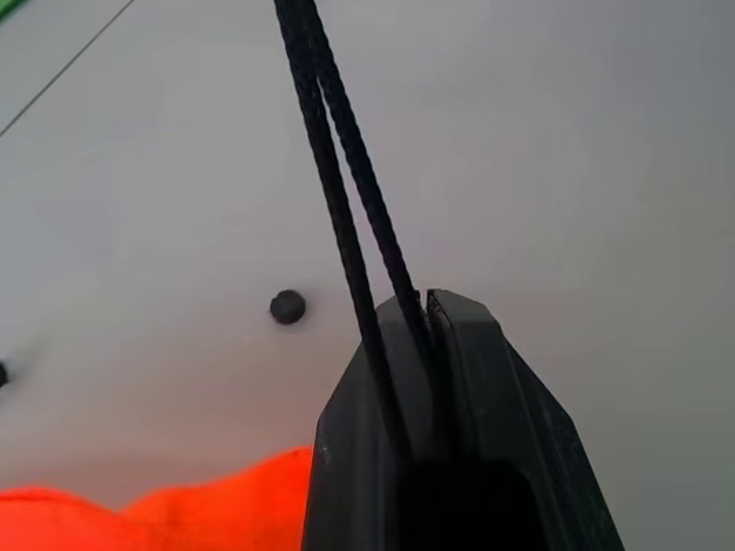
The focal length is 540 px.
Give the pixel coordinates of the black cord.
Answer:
[340, 201]

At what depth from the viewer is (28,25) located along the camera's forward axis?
321mm

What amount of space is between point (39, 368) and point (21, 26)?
0.872ft

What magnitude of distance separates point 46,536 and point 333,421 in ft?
0.257

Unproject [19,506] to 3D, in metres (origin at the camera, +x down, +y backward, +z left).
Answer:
(0.049, -0.114, 0.073)

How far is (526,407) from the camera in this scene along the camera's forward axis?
0.215 feet

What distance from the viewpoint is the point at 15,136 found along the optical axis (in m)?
0.247

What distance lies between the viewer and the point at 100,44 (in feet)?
0.901

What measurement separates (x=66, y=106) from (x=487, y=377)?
0.254 metres

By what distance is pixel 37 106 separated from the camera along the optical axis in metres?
0.257

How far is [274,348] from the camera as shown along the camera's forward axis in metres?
0.140

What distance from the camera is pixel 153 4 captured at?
0.284 meters

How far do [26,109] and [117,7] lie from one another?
0.270 ft

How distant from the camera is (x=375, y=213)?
65mm

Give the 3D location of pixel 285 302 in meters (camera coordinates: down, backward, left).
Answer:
(0.007, -0.144, 0.022)
